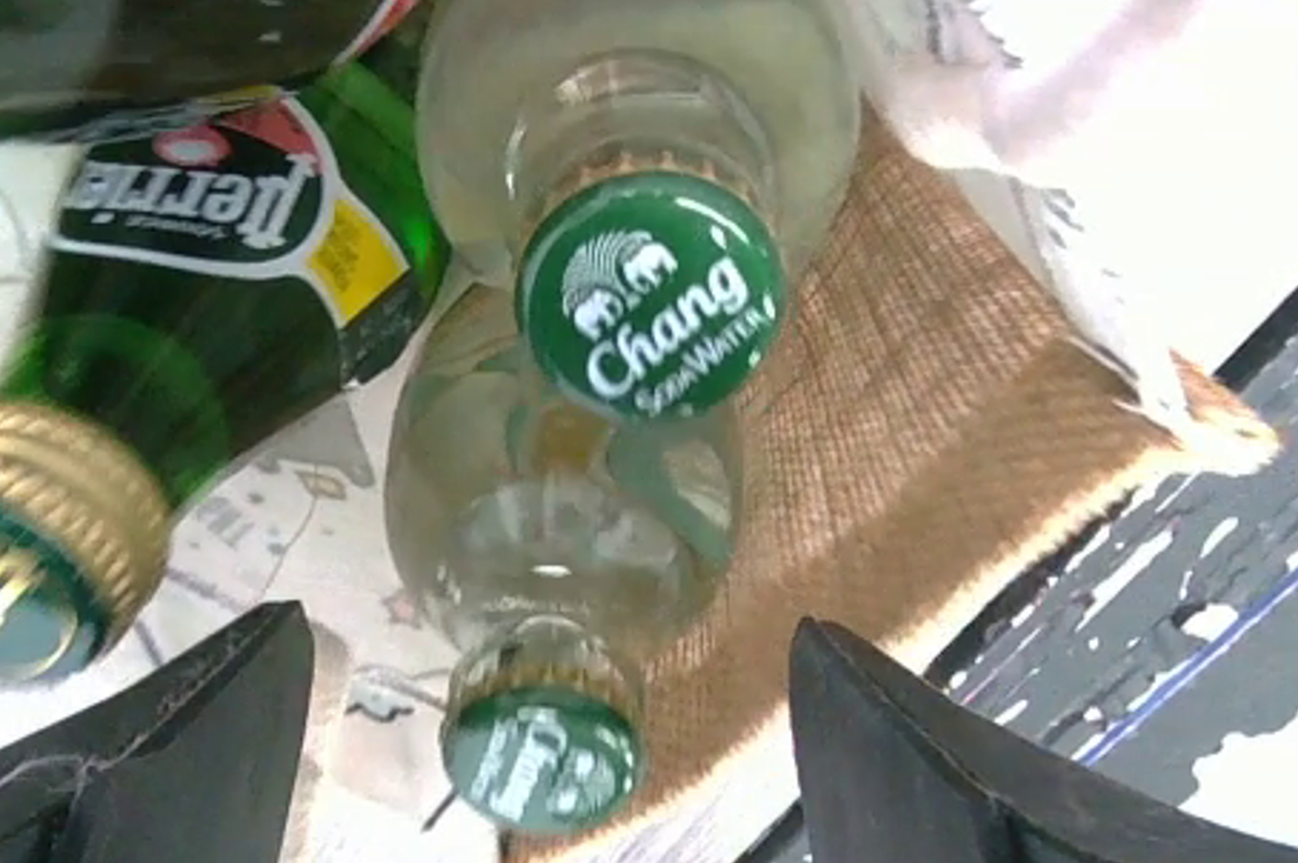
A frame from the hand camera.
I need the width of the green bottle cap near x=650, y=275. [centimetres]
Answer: My estimate is 2.6 centimetres.
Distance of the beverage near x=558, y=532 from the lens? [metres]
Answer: The beverage near x=558, y=532 sits about 0.167 metres away.
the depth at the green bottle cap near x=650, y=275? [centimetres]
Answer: I'd say 10.6 centimetres.
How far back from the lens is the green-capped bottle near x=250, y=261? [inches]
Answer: The green-capped bottle near x=250, y=261 sits about 5.8 inches away.
